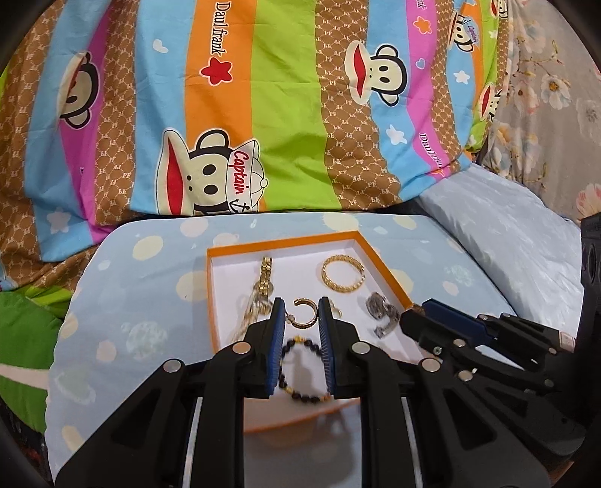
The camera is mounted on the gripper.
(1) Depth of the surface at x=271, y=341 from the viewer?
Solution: About 3.3 in.
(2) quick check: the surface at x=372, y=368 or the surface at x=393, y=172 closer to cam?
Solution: The nearer one is the surface at x=372, y=368.
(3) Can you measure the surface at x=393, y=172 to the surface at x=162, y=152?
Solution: roughly 18.7 in
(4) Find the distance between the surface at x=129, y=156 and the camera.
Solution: Around 13.6 in.
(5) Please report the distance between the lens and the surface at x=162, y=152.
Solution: 13.7 in, roughly.
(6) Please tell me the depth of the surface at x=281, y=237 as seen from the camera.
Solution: It's about 13.5 in away.
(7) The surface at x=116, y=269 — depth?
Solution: Close to 9.8 in.
